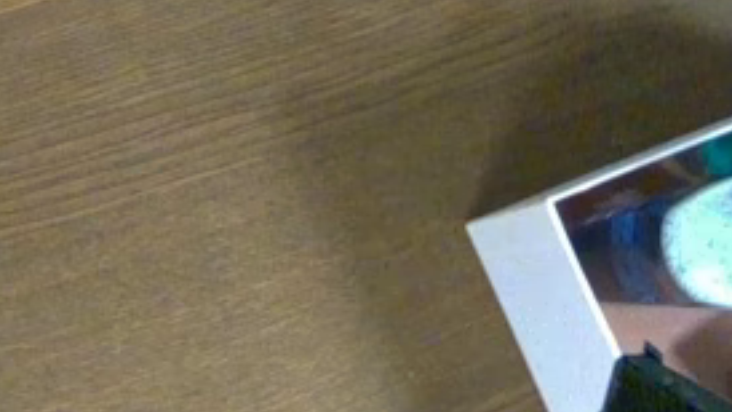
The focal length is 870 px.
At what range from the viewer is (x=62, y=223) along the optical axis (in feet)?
1.227

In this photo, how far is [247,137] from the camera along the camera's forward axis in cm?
39.3

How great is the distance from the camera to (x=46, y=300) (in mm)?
369

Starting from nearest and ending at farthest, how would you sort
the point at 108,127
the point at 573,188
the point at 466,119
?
the point at 573,188 < the point at 108,127 < the point at 466,119

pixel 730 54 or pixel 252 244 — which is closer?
pixel 252 244

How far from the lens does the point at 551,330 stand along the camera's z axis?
1.179 feet

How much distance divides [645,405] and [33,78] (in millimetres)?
343

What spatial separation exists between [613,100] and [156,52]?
21.2 cm

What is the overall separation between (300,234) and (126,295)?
81mm

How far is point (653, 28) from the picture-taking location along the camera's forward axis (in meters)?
0.433

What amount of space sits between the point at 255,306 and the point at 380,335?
0.056m

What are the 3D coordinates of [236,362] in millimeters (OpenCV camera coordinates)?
(-57, 67, 381)

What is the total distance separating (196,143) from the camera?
38.9 centimetres

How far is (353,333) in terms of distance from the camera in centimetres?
39.2

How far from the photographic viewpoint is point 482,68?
416 millimetres

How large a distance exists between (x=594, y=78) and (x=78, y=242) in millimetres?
248

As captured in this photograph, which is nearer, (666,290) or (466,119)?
(666,290)

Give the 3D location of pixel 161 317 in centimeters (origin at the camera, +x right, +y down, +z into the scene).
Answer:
(-8.9, 4.9, 37.8)

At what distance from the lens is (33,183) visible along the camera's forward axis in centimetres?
37.4

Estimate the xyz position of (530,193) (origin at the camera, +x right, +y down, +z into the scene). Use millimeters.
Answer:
(71, -7, 413)

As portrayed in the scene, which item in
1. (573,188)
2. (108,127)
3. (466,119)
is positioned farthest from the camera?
(466,119)

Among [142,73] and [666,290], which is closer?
[666,290]

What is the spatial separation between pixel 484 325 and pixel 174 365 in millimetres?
135
